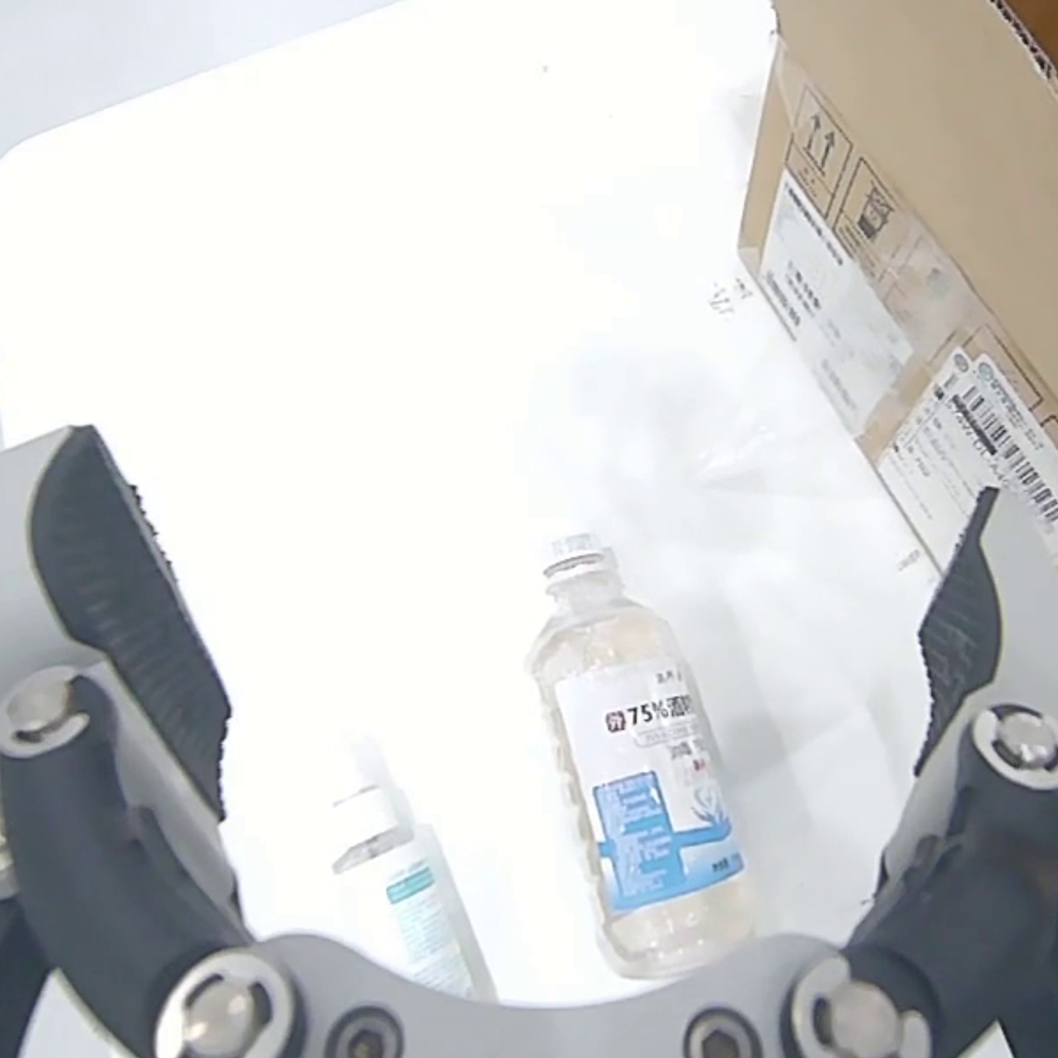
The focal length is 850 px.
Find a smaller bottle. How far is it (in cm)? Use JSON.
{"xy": [392, 877], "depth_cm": 35.6}
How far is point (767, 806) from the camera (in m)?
0.383
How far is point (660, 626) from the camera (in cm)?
37.2
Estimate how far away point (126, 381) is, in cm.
47.6
